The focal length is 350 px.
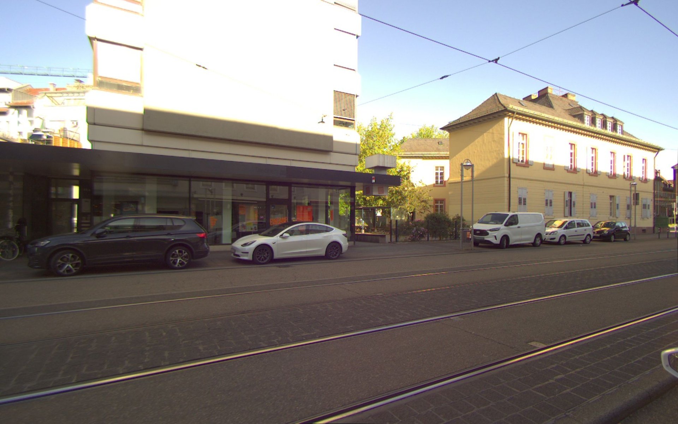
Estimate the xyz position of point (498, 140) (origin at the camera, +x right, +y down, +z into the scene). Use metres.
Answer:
(11.58, -5.30, 25.72)

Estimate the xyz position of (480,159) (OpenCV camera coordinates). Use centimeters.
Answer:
(1079, -410, 2711)

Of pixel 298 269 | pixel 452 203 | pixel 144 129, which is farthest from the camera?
pixel 452 203

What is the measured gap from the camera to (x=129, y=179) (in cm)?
1672

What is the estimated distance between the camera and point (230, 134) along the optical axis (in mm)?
15614

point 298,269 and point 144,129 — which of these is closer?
point 298,269

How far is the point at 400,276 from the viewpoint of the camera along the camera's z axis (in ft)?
26.8

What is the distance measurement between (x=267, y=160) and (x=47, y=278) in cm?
983

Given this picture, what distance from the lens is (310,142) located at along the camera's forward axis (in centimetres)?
1755

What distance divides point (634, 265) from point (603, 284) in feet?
13.1

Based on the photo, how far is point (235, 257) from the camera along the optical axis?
12.9 m

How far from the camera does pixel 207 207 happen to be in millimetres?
18531

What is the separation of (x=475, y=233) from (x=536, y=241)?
425 cm

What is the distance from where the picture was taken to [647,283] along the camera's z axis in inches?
291

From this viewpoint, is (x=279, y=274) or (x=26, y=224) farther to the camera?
(x=26, y=224)

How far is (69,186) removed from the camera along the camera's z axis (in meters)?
18.8

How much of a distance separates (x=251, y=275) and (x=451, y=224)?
17154 mm

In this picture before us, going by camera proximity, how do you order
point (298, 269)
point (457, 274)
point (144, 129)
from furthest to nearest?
point (144, 129) > point (298, 269) > point (457, 274)

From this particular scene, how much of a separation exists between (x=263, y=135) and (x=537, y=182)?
2235 cm

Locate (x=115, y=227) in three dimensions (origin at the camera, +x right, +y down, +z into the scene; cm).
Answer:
(-741, 42, 1139)

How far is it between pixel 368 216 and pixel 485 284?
101ft

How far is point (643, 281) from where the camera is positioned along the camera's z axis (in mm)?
7573

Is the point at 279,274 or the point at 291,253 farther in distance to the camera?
the point at 291,253
